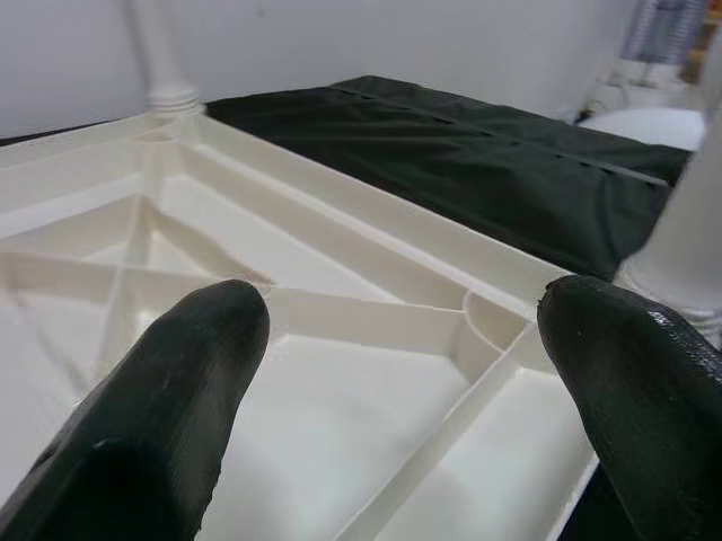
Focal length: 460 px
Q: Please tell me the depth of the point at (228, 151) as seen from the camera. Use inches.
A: 15.2 inches
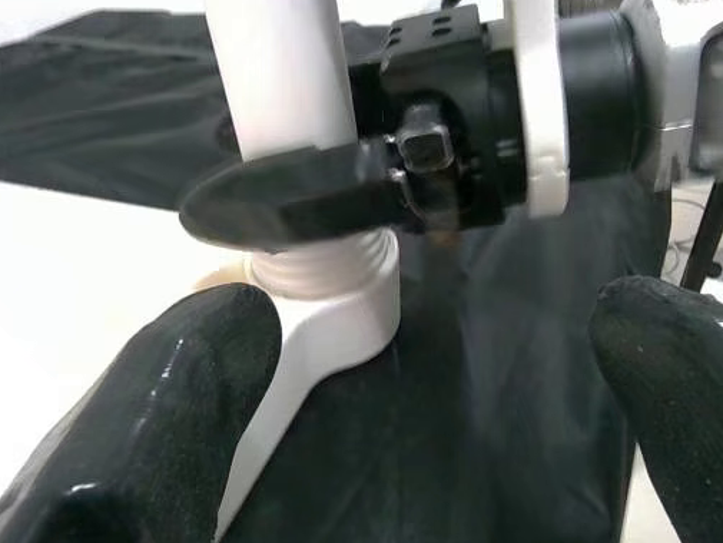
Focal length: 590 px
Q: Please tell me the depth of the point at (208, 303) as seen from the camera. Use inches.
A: 3.4 inches
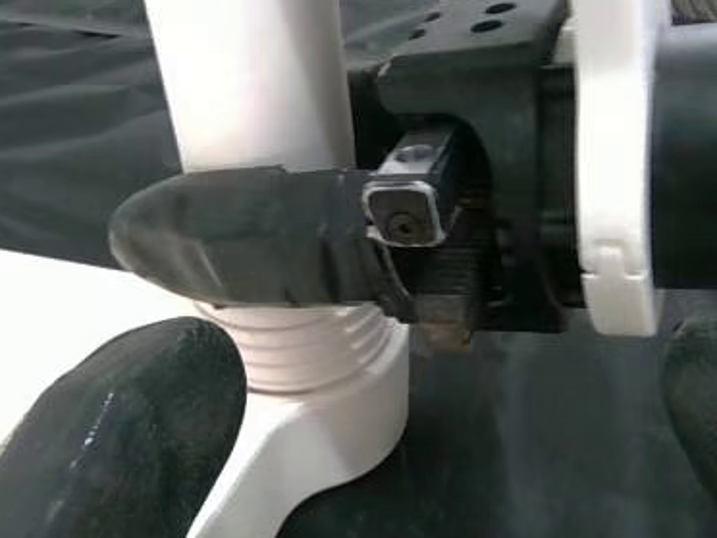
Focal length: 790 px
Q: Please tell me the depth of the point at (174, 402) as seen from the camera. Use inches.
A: 3.3 inches
